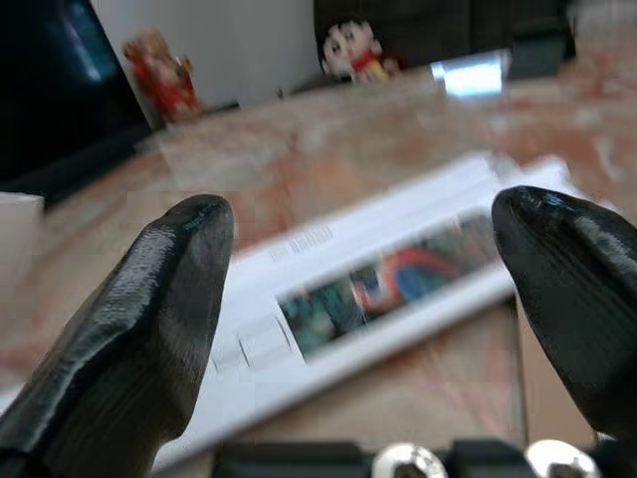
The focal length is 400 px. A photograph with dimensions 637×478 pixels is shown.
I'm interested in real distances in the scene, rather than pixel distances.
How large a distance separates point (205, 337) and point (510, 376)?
0.141m

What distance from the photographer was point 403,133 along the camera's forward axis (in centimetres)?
48.1

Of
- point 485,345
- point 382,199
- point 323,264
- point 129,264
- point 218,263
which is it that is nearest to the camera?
point 129,264

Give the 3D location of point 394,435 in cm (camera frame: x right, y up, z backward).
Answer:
(3.1, -8.1, -16.0)

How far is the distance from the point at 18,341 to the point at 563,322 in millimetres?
361

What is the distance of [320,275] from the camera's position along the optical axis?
0.717 ft

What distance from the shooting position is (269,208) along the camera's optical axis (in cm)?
39.0

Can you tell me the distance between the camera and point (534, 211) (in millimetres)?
81

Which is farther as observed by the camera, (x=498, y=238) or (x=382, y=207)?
(x=382, y=207)

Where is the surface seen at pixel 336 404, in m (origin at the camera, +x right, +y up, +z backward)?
(0.008, -0.076, -0.178)

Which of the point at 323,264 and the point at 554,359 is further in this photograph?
the point at 323,264

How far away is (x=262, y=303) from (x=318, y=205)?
17.1 cm

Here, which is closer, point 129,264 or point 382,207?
point 129,264

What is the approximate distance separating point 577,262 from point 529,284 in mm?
19

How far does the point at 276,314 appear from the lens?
0.204 metres

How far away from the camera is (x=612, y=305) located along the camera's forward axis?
0.062 metres

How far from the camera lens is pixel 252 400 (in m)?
0.175

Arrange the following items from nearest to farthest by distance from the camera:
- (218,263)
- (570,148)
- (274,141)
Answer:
1. (218,263)
2. (570,148)
3. (274,141)

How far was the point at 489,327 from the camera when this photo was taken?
7.64 inches

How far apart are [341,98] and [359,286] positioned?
23.85 inches

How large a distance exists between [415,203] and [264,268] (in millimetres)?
105

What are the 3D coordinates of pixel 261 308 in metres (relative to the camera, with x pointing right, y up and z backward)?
(-0.029, -0.039, -0.208)

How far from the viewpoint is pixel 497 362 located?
0.578ft
